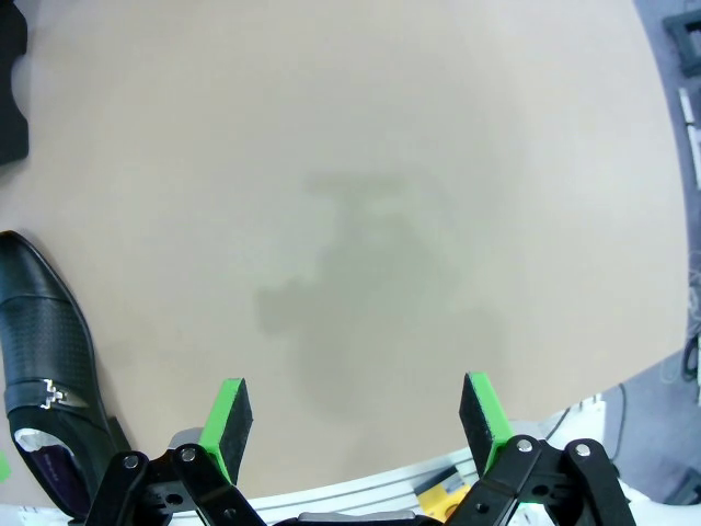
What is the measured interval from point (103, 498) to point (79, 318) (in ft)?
0.972

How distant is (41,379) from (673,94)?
1440mm

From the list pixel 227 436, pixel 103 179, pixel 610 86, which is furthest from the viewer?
pixel 610 86

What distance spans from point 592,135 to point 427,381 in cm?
31.2

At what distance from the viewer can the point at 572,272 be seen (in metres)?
0.369

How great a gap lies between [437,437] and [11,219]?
19.01 inches

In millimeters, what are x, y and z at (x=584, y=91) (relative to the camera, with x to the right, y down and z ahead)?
(254, -193, 349)

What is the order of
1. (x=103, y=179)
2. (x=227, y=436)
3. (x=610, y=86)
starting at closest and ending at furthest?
1. (x=227, y=436)
2. (x=103, y=179)
3. (x=610, y=86)

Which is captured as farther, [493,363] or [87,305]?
[493,363]

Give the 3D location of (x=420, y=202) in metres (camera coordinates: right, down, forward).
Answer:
(0.060, -0.058, 0.339)

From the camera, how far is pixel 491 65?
0.333 meters

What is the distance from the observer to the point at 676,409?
149.7 centimetres

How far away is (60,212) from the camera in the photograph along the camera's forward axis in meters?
0.296

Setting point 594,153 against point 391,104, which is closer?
point 391,104

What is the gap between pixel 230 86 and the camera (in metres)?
0.305

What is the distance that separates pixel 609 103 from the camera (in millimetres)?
355

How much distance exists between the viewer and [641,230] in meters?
0.378

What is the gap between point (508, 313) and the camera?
364mm

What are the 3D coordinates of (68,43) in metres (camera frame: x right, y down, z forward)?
(-0.278, -0.223, 0.274)

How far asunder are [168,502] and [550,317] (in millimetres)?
383

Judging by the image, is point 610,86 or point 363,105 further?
point 610,86

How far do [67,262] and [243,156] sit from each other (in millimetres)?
194

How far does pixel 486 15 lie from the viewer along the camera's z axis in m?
0.326
